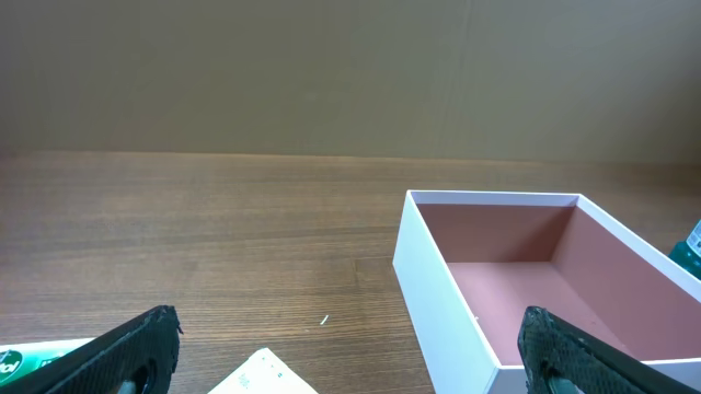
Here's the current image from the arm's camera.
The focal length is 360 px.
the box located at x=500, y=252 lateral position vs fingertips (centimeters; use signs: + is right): 16.7
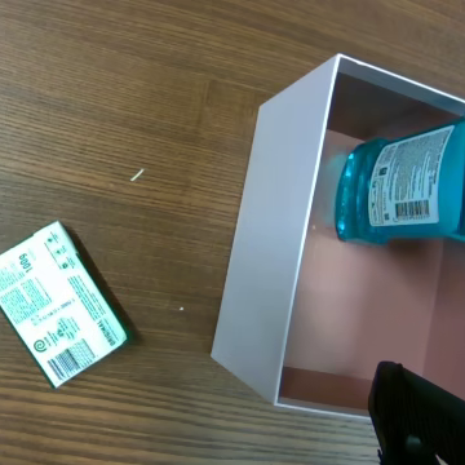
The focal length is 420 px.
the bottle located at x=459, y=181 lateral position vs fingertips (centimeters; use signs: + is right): 15.5
